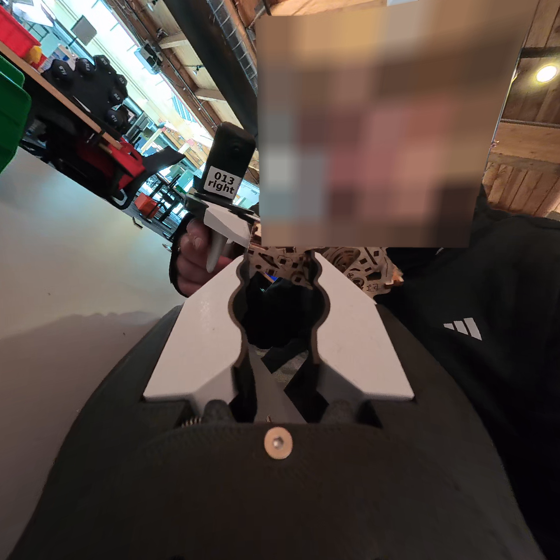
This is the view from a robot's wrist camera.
The surface at x=510, y=386 — depth? Round it. Answer: Approx. 25 centimeters
What distance is the bin located at x=12, y=106 from the camera at? Round it. Answer: Approx. 19 centimeters
Report the depth value at the surface at x=6, y=342. Round it. Answer: Approx. 13 centimeters
What distance separates the surface at x=321, y=375 from the camera? Round it. Answer: Approx. 7 centimeters
Range to the surface at x=522, y=372? Round it. Answer: Approx. 25 centimeters
